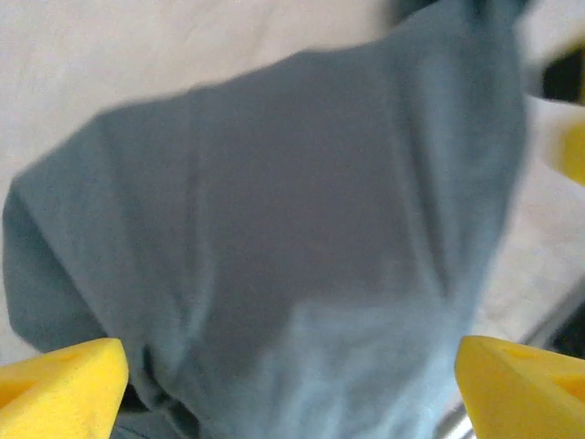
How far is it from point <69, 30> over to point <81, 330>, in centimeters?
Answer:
~15.4 cm
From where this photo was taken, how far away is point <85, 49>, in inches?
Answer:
~7.5 in
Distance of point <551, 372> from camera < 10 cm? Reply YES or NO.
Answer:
YES
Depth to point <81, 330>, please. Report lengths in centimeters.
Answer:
~15.8 cm
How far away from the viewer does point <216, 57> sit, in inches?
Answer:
~8.4 in
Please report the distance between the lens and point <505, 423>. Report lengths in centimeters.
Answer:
~7.4 cm
